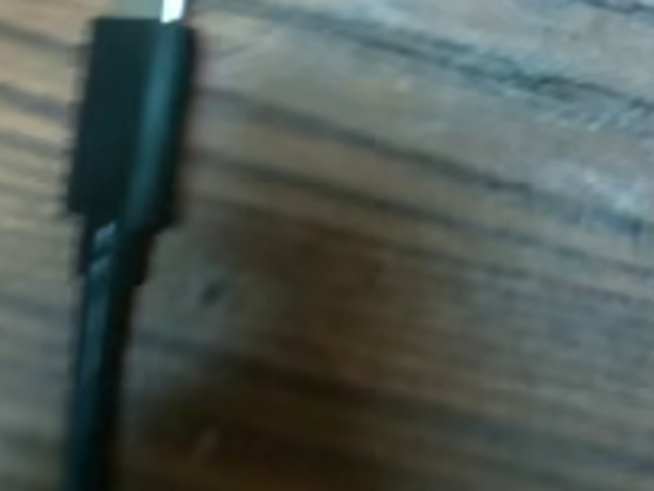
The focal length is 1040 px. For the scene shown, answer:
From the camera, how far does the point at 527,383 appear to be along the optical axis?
10.8cm

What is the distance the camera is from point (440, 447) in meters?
0.108

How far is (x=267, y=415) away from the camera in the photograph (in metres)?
0.108

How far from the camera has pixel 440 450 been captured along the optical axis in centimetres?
10.8

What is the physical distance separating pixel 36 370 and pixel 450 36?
5.4 centimetres

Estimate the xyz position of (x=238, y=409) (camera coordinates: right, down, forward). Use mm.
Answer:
(-9, 17, 108)

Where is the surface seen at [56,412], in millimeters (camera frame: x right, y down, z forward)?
(-29, 18, 108)

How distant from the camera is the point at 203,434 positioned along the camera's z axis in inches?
4.25

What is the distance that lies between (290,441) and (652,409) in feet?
0.117

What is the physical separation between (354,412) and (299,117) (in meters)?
0.031

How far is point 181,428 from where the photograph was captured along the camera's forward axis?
0.108m

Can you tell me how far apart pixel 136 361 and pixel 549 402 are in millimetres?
42

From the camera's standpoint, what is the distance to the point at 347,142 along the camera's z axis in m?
0.108

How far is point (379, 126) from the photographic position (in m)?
0.108

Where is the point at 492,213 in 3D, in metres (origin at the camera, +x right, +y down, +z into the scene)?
(0.016, -0.003, 0.108)

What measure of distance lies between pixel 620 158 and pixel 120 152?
1.94 inches

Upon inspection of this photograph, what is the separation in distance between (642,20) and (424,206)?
2.7cm

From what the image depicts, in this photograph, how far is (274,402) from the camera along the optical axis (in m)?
0.108
